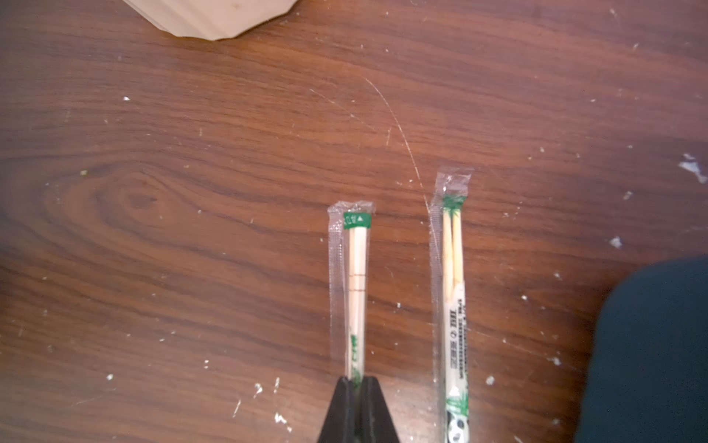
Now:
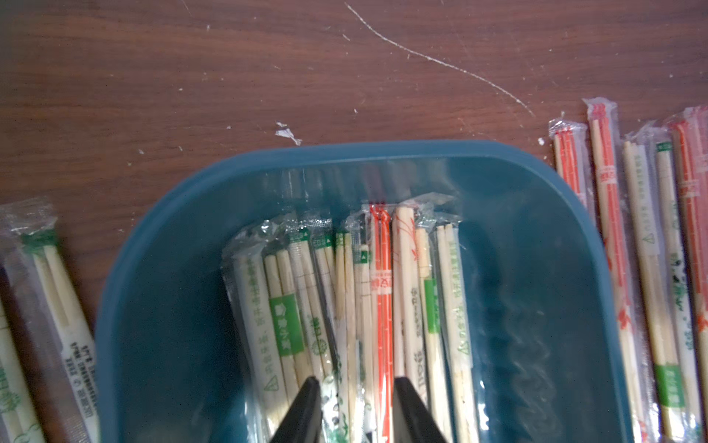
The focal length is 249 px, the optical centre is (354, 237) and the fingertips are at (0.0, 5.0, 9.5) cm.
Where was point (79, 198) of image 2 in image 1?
[481, 176]
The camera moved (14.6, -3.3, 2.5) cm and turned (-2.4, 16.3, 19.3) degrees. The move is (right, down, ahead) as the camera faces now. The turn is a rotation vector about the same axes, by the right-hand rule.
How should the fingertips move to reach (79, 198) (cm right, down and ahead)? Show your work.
In image 1: (481, 176)
Lens distortion: small
With the camera's turn undone = (481, 176) rotated by (2.4, -16.3, -19.3) degrees = (377, 146)
Shift in x = 377 − 79 = 298 px
Pixels from centre = 377 − 354 = 23 px
Depth = (focal length × move right − pixels from centre × move ahead) ÷ shift = (249 × 14.6 − 23 × 2.5) ÷ 298 = (3635.4 − 57.5) ÷ 298 = 3577.9 ÷ 298 = 12.0 cm
Right of the camera = (x − centre x) × depth ÷ focal length = (79 − 354) × 12.0 ÷ 249 = -13.3 cm
Down from the camera = (y − centre y) × depth ÷ focal length = (198 − 237) × 12.0 ÷ 249 = -1.9 cm
From the fingertips = (right, down, depth) − fingertips = (-13.3, -1.9, 12.0) − (0.0, 5.0, 9.5) = (-13.3, -6.9, 2.5) cm
Would closing now pinch that exact spot? no
